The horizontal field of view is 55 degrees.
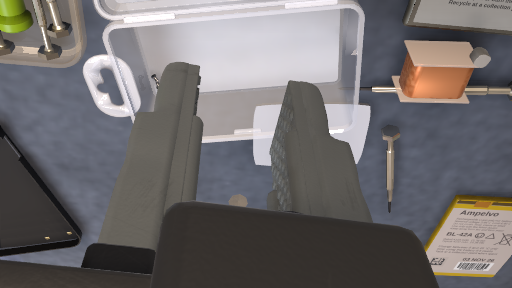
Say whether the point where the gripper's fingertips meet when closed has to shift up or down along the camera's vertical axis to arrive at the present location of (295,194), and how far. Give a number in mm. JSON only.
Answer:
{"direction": "down", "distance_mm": 23}

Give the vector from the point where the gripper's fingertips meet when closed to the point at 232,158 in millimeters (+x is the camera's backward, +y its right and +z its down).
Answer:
(-108, -7, 19)

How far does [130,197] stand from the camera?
0.097m

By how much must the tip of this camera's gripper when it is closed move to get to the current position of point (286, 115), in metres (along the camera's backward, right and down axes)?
(0.015, 0.015, 0.003)

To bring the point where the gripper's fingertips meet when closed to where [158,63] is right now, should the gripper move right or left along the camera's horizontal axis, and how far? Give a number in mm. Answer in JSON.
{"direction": "left", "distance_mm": 37}

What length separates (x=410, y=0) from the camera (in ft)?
0.646

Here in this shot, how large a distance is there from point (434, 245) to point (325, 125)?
221 millimetres

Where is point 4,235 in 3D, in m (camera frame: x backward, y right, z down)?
(-0.310, -0.159, 0.058)

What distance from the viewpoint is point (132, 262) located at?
0.084 meters

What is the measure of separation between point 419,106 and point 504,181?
0.086m

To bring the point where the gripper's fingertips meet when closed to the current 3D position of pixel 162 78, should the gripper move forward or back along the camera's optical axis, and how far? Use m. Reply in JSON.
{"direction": "back", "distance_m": 0.019}

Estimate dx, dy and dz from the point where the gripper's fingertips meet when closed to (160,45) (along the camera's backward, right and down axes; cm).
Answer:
(-5.4, -3.5, -3.1)

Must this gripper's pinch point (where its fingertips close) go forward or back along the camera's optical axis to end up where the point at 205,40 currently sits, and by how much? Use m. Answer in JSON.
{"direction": "forward", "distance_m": 0.052}

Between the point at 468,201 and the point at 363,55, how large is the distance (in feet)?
0.414

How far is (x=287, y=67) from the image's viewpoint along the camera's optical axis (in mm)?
221

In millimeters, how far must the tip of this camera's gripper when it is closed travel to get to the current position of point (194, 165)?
50

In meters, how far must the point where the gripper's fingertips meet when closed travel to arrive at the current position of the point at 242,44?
0.063

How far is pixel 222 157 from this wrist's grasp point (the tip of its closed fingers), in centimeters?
11.0

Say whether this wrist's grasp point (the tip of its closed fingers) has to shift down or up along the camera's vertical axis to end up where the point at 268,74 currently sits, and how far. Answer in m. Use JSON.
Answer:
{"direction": "up", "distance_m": 0.021}

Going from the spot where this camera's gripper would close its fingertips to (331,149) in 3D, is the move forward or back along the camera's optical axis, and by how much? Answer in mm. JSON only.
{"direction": "back", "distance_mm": 34}
